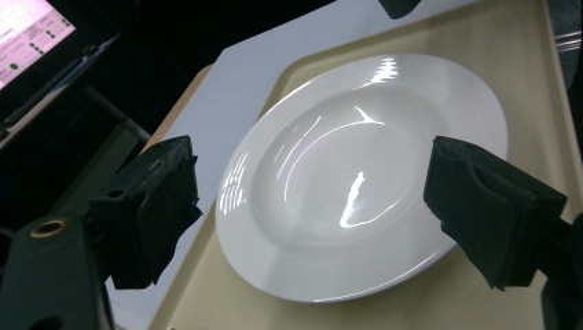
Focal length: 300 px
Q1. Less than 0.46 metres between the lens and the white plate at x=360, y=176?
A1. Yes

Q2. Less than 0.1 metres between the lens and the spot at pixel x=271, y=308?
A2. No

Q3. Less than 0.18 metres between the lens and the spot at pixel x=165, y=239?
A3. Yes

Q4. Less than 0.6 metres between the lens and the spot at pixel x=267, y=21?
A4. No

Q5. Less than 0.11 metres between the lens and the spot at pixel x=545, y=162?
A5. No

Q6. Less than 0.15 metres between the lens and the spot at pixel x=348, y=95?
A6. No

